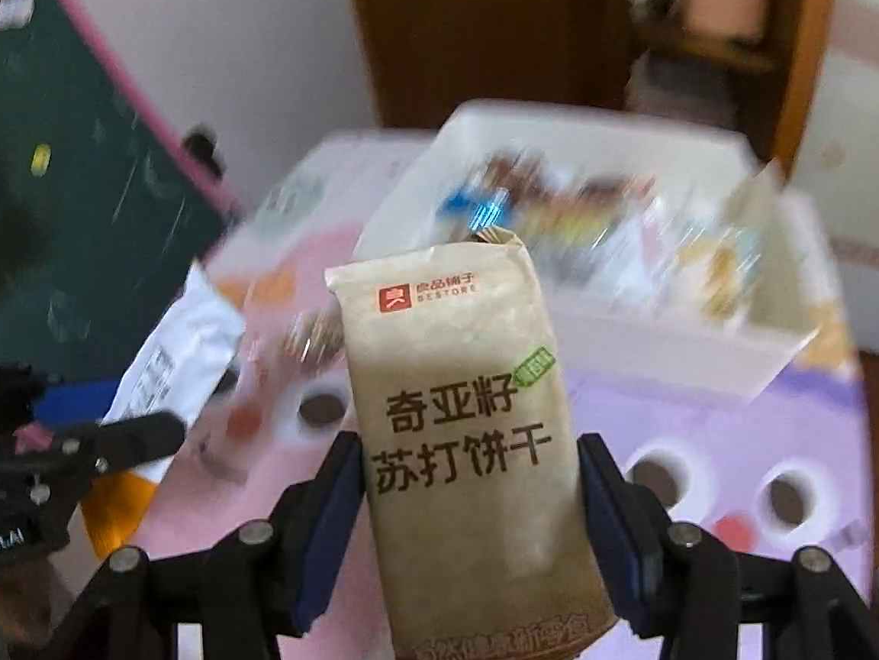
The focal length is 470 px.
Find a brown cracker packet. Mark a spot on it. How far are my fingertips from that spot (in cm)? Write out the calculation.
Where the fingertips would meet: at (472, 449), depth ≈ 12.9 cm
Brown cracker packet: at (468, 444), depth ≈ 10.9 cm
Ahead = object depth - fingertip depth = 10.9 - 12.9 = -2.0 cm
Right of the fingertips ≈ -0.1 cm
Down from the fingertips ≈ -0.7 cm
Distance = √(ahead² + right² + down²) = √((-2.0)² + (-0.1)² + (-0.7)²) = 2.1 cm
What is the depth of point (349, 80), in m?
1.453
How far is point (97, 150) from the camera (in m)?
0.508
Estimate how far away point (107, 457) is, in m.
0.122
